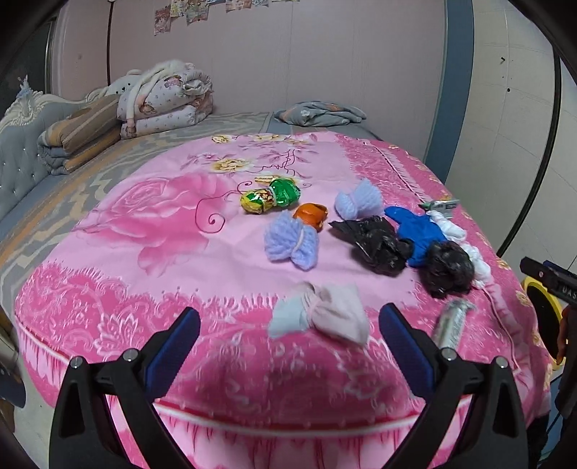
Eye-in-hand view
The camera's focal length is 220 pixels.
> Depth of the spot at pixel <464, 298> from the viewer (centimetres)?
~21.0 centimetres.
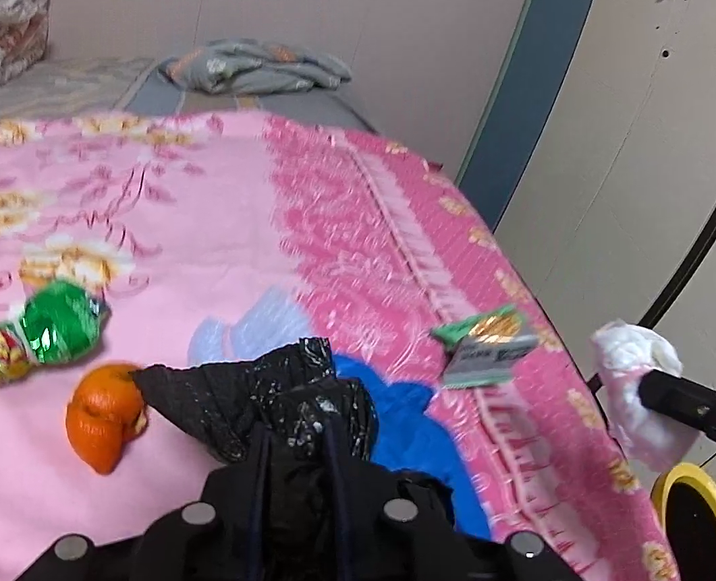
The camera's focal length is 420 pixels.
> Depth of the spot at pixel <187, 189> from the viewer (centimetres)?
~40.9 centimetres.
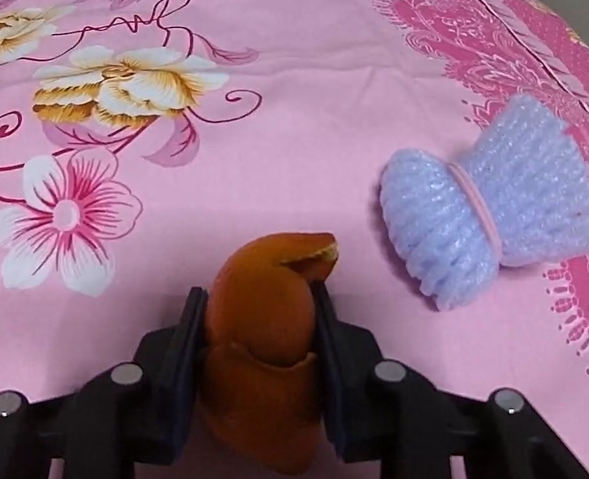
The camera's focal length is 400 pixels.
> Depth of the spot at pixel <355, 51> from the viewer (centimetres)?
~21.7 centimetres.
